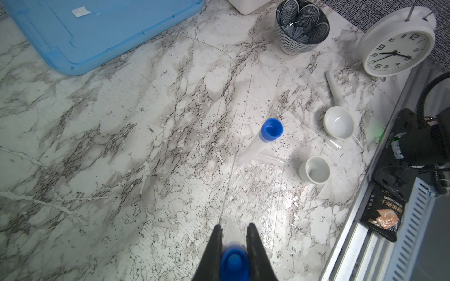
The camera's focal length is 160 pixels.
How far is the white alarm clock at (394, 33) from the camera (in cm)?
31.5
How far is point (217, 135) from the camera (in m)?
0.287
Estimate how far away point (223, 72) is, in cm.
32.6
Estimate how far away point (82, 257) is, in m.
0.214
